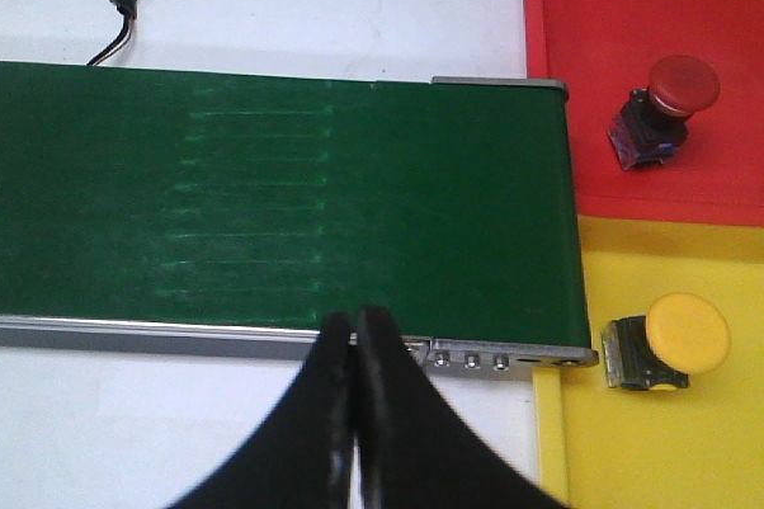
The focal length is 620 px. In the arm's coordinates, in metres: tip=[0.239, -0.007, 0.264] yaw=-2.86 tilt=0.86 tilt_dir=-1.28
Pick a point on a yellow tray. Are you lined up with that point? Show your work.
Yellow tray: at (585, 432)
Going straight down, the gripper lands at: (376, 474)
Offset right in the image ≈ 0.116 m
Offset up in the image ≈ 0.020 m
Image right, in the arm's axes = (cos(yaw), sin(yaw)) = (cos(-2.86), sin(-2.86)) = (-0.961, -0.278)
Image up, in the arm's axes = (-sin(yaw), cos(yaw)) = (0.278, -0.961)
Move = offset right * image right + offset up * image up = 0.116 * (-0.961, -0.278) + 0.020 * (0.278, -0.961) = (-0.106, -0.051) m
Goal = tip + move = (0.239, -0.007) + (-0.106, -0.051) = (0.133, -0.058) m
Length of the move = sqrt((-0.106)^2 + (-0.051)^2) = 0.118 m
Lined up (within 0.02 m)? 0.118 >= 0.02, so no
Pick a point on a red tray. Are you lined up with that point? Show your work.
Red tray: at (585, 90)
Going straight down, the gripper lands at: (376, 474)
Offset right in the image ≈ 0.156 m
Offset up in the image ≈ 0.245 m
Image right, in the arm's axes = (cos(yaw), sin(yaw)) = (cos(-2.86), sin(-2.86)) = (-0.961, -0.278)
Image up, in the arm's axes = (-sin(yaw), cos(yaw)) = (0.278, -0.961)
Move = offset right * image right + offset up * image up = 0.156 * (-0.961, -0.278) + 0.245 * (0.278, -0.961) = (-0.082, -0.279) m
Goal = tip + move = (0.239, -0.007) + (-0.082, -0.279) = (0.157, -0.286) m
Length of the move = sqrt((-0.082)^2 + (-0.279)^2) = 0.291 m
Lined up (within 0.02 m)? 0.291 >= 0.02, so no
